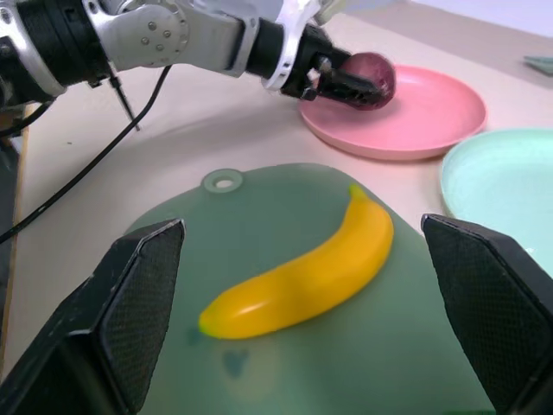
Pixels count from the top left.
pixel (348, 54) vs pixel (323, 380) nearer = Pixel (323, 380)
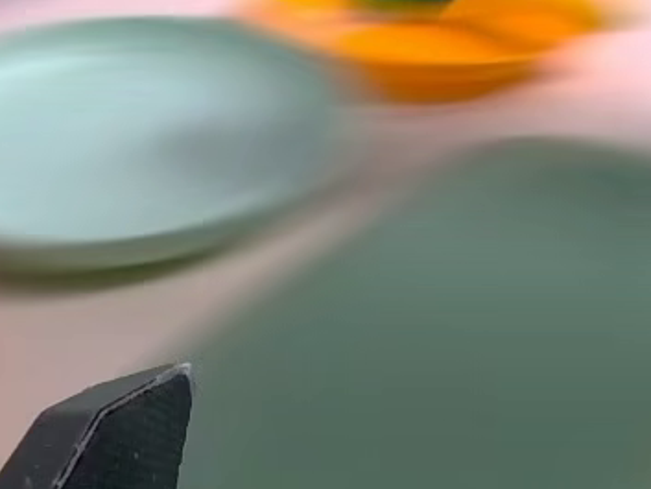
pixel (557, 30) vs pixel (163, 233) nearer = Pixel (163, 233)
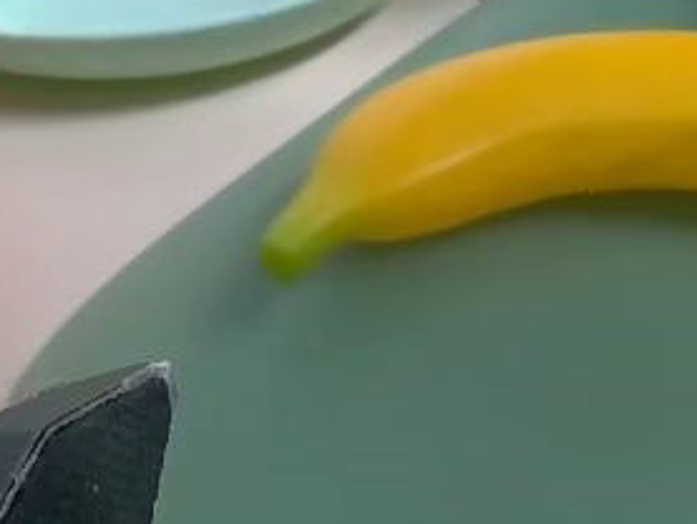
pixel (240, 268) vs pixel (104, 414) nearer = Pixel (104, 414)
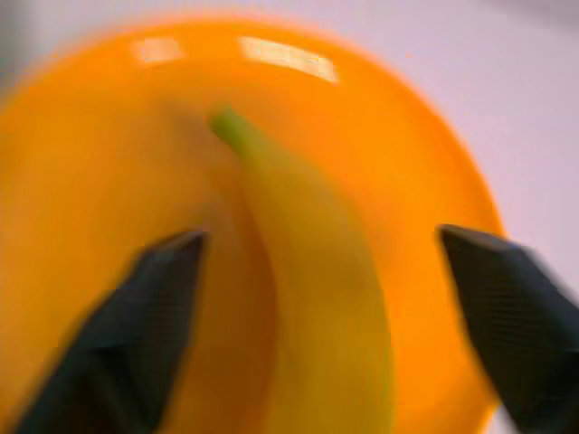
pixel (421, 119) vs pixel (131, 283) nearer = Pixel (131, 283)
